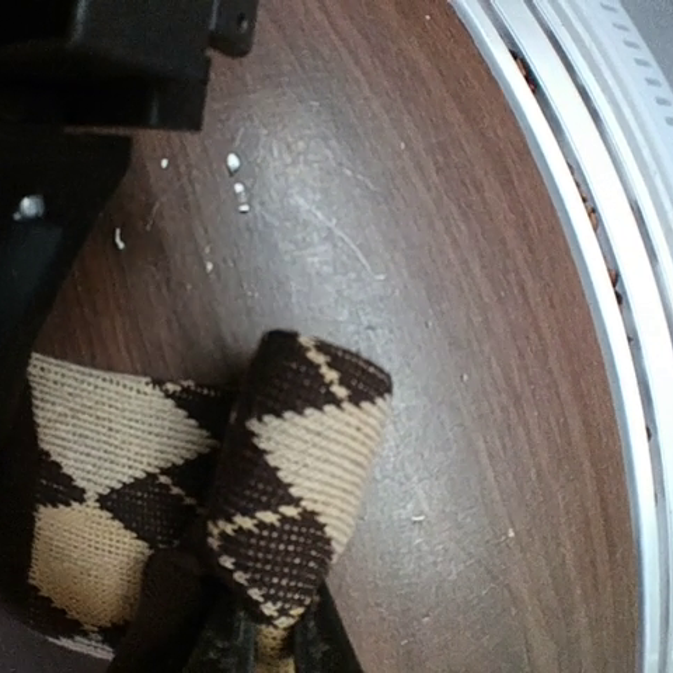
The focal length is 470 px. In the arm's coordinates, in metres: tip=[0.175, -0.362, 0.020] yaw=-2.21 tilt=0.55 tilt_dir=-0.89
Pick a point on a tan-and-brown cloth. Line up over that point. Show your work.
Tan-and-brown cloth: at (258, 468)
Spot straight below the gripper: (274, 595)
Offset right in the image ~ -0.006 m
Offset up in the image ~ 0.032 m
Image right, in the arm's axes = (cos(yaw), sin(yaw)) = (cos(-2.21), sin(-2.21)) = (-0.597, -0.803)
Image up, in the arm's axes = (-sin(yaw), cos(yaw)) = (0.803, -0.597)
Move = offset right * image right + offset up * image up = -0.006 * (-0.597, -0.803) + 0.032 * (0.803, -0.597) = (0.029, -0.014) m
Target = tip + move = (0.175, -0.362) + (0.029, -0.014) = (0.204, -0.376) m
Length of the move = sqrt(0.029**2 + (-0.014)**2) = 0.032 m
Lined up before the move (within 0.02 m)? 0.032 >= 0.02, so no
